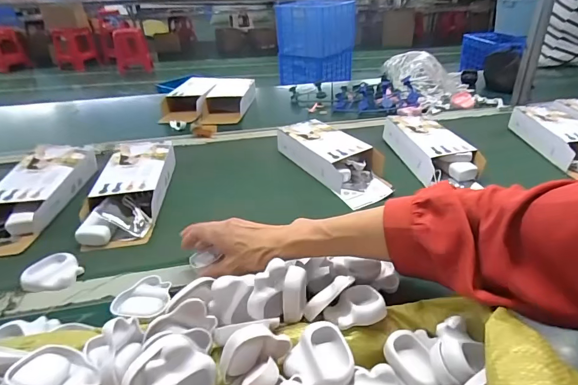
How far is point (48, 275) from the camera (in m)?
0.48
